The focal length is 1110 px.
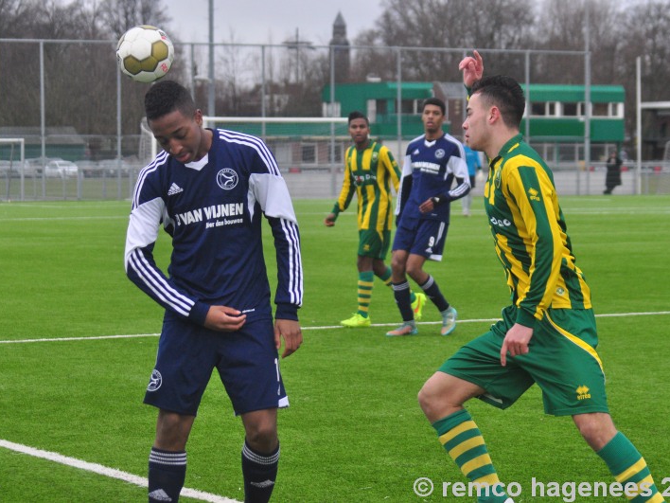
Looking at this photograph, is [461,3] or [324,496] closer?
[324,496]

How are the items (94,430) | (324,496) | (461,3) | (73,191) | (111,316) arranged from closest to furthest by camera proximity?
(324,496), (94,430), (111,316), (73,191), (461,3)

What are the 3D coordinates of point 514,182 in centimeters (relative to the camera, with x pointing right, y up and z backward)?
(70, 27, -436)

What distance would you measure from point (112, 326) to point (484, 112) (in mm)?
6565

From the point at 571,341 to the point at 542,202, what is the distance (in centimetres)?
57

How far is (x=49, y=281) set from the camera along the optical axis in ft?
46.2

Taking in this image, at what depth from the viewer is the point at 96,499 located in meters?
5.12

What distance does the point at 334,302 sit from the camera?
12414 mm

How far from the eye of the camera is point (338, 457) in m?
5.84

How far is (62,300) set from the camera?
12325 millimetres

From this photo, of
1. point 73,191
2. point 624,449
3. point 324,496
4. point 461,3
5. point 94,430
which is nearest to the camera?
point 624,449

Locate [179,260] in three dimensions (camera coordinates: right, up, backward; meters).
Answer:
(-0.63, -0.04, -4.54)

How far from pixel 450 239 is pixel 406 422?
1478 centimetres

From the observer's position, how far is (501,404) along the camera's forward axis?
4679 millimetres

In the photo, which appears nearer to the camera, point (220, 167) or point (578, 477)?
point (220, 167)

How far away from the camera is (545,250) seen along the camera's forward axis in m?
4.26

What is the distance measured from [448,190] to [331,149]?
29.0 meters

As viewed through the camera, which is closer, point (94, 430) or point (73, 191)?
point (94, 430)

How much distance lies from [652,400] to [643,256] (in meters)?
11.1

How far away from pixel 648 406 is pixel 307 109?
3530 cm

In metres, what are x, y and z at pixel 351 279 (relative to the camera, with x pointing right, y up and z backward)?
(0.22, -0.37, -14.66)

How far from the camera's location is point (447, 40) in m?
70.5

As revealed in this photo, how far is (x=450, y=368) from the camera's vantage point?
15.3 feet
